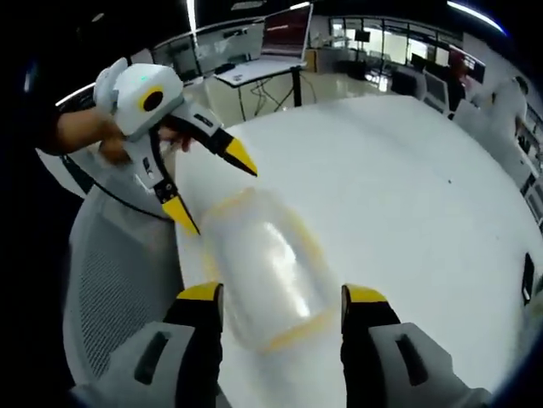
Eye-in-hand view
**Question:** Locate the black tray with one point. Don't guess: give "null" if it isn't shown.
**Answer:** null

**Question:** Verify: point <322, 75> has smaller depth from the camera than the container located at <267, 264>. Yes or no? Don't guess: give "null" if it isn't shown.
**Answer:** no

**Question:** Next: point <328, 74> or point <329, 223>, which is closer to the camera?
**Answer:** point <329, 223>

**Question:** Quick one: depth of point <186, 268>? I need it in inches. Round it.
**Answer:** 10 inches

